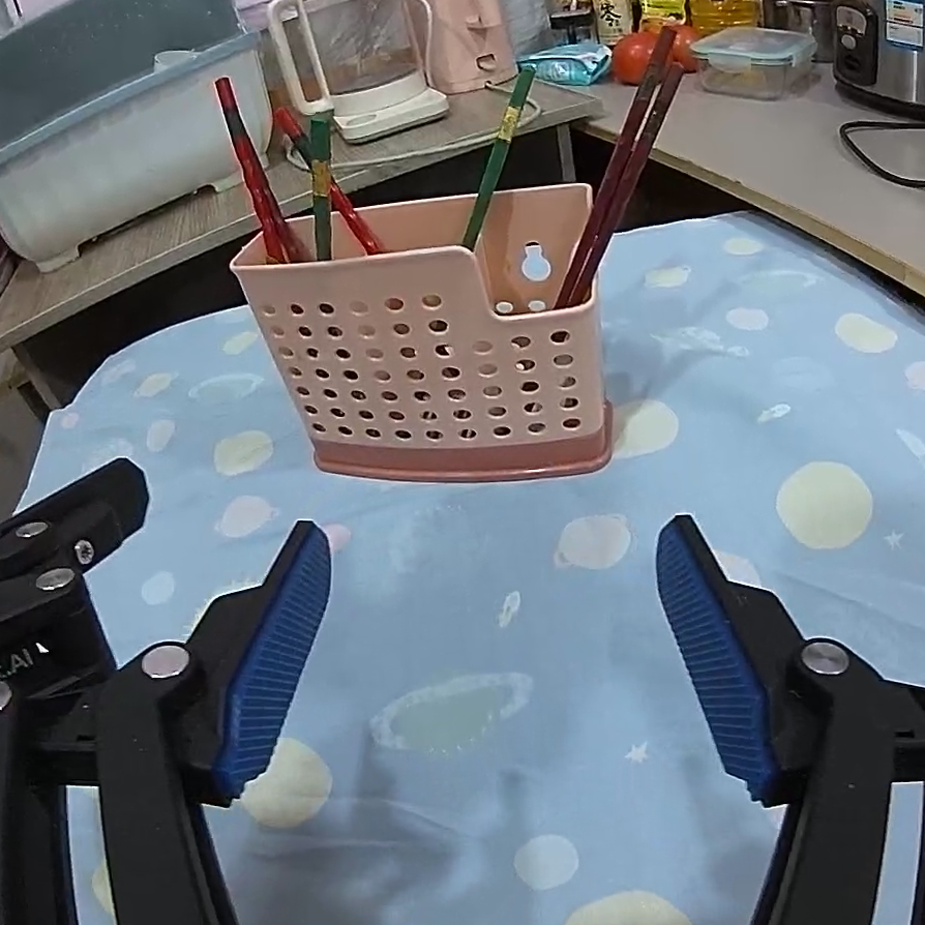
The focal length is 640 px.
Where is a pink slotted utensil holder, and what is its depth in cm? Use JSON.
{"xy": [428, 357], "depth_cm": 32.1}
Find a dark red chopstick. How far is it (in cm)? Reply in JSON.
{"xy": [595, 236], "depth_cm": 30.8}
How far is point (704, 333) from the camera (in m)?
0.432
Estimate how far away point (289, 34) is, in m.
0.715
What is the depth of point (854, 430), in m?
0.333
